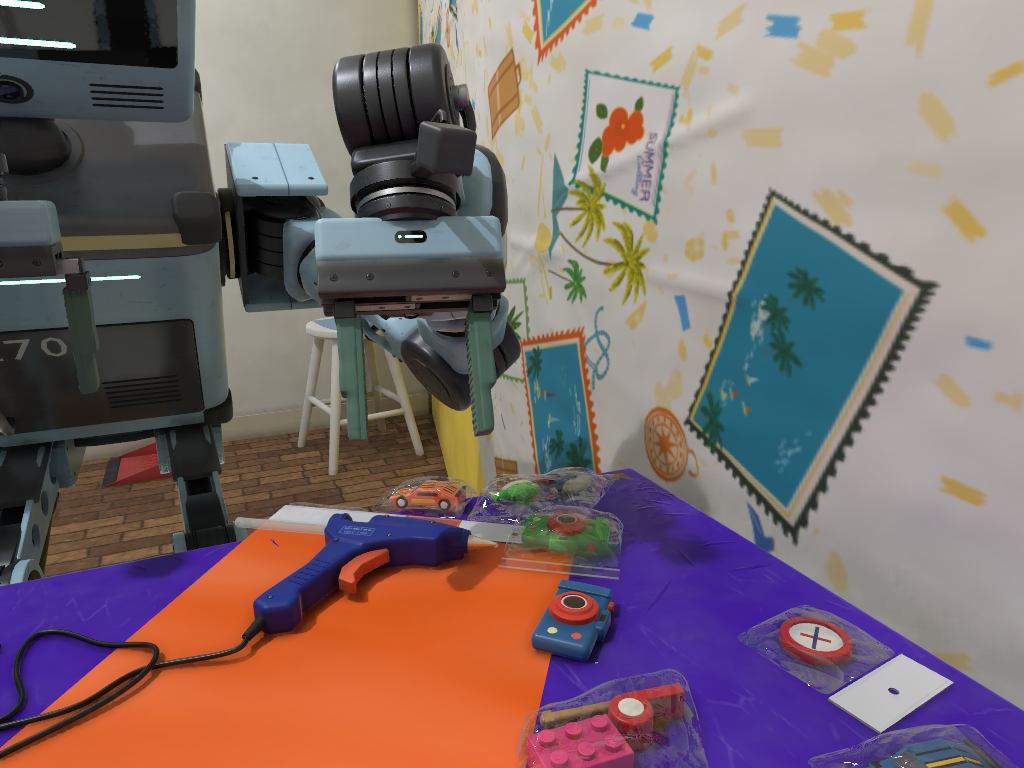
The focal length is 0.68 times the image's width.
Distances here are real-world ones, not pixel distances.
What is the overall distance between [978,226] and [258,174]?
0.722 metres

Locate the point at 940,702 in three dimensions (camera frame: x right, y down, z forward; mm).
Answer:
(217, 161, 359)

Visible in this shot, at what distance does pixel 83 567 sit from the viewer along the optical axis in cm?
169.1

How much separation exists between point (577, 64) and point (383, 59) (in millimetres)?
378

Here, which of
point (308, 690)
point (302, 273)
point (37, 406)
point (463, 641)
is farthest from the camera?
point (37, 406)

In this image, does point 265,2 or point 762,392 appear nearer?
point 762,392

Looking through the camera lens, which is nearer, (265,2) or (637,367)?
(637,367)

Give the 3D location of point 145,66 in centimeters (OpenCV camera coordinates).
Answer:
(-33.8, -29.3, 65.2)

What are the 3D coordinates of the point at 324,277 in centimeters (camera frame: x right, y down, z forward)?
(-10.9, -6.2, 41.0)

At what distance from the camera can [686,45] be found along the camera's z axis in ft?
1.941

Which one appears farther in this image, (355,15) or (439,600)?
(355,15)

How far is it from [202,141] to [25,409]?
43.4 cm

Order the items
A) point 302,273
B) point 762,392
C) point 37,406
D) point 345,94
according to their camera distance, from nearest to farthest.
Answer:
point 345,94 < point 762,392 < point 302,273 < point 37,406

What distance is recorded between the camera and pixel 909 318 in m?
0.438

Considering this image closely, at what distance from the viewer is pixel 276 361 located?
100.02 inches

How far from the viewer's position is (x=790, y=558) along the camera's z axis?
55.5 centimetres

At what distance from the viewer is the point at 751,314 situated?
56.3 centimetres

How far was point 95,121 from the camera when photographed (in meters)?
0.752

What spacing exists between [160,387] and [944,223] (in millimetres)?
916

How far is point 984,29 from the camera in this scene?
14.88 inches

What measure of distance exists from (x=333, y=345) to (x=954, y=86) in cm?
199.1

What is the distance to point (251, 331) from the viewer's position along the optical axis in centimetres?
248.0

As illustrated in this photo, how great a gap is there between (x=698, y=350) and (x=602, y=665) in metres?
0.324
